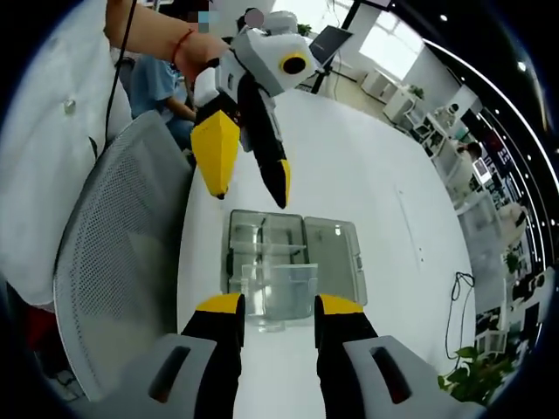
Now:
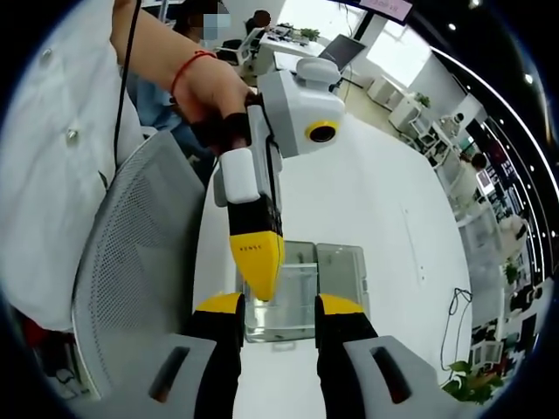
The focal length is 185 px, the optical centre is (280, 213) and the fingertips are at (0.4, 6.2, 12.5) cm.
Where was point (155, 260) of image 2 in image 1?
[140, 240]
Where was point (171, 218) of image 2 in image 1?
[158, 201]
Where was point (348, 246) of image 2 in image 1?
[338, 221]
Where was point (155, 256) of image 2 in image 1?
[141, 235]
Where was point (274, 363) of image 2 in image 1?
[270, 351]
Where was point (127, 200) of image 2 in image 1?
[115, 173]
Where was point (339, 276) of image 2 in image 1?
[330, 252]
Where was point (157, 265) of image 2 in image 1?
[142, 246]
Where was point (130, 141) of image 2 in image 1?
[121, 119]
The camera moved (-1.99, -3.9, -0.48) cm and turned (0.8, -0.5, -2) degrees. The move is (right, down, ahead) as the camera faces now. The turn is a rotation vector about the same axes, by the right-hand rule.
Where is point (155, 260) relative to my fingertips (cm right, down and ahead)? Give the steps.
In image 1: (140, 240)
Lens distortion: too large to triangulate
Estimated depth ≈ 21.8 cm
Right of the camera ≈ -18.3 cm
Down from the camera ≈ 6.9 cm
Offset = (right, down, depth) − fingertips = (-18.3, 6.9, 21.8) − (0.4, 6.2, 12.5) = (-18.7, 0.7, 9.3) cm
Between the fingers? no
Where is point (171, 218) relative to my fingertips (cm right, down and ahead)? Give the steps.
In image 1: (158, 201)
Lens distortion: too large to triangulate
Estimated depth ≈ 25.7 cm
Right of the camera ≈ -17.3 cm
Down from the camera ≈ 0.9 cm
Offset = (right, down, depth) − fingertips = (-17.3, 0.9, 25.7) − (0.4, 6.2, 12.5) = (-17.7, -5.3, 13.2) cm
Between the fingers? no
